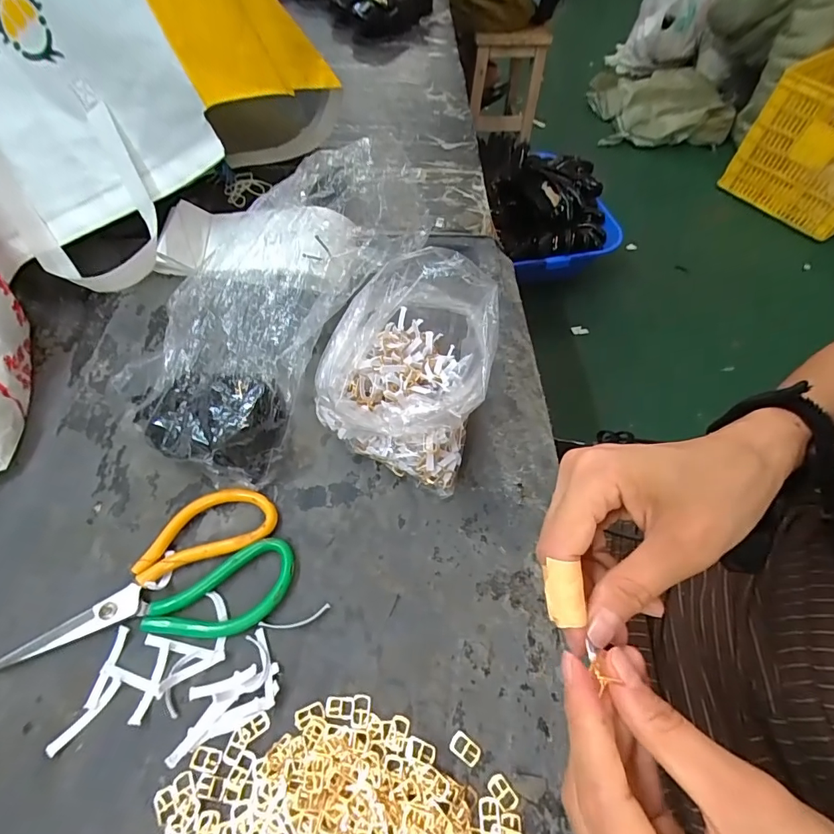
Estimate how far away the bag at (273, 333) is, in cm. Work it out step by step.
Edges: (371, 143), (162, 453)
Real span ≈ 31.2 cm
Span in pixels = √((371 − 162)² + (453 − 143)²) = 374 px
Focal length ≈ 450 px
Distance = focal length × real span / span in pixels = 450 × 31.2 / 374 = 37.5 cm
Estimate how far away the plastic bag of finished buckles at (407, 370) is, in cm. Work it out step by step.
Edges: (446, 248), (372, 459)
Real span ≈ 18.0 cm
Span in pixels = √((446 − 372)² + (459 − 248)²) = 224 px
Distance = focal length × real span / span in pixels = 450 × 18.0 / 224 = 36.2 cm
